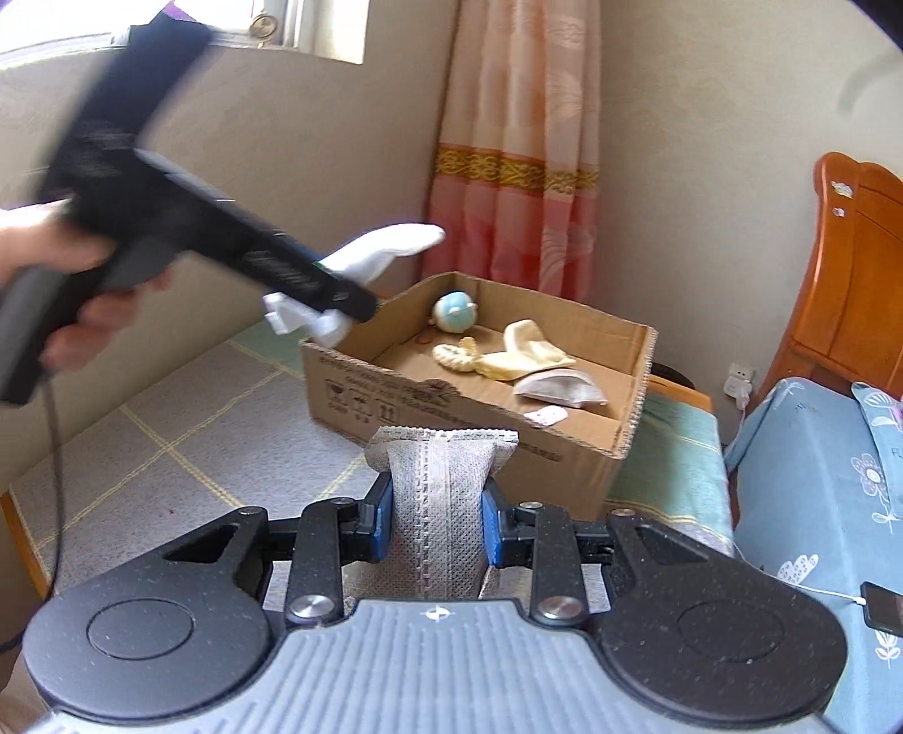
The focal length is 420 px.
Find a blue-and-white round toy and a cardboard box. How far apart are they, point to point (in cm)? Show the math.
Blue-and-white round toy: pixel (452, 311), depth ≈ 46.0 cm
Cardboard box: pixel (381, 378), depth ≈ 29.4 cm
Offset across the image ≈ 9.5 cm
Depth offset = 46.0 − 29.4 = 16.6 cm
Distance = √(offset across the image² + depth offset²) = √(9.5² + 16.6²) = 19.1 cm
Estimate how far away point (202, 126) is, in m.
0.337
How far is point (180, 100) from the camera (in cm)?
29.5
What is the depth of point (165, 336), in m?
0.403
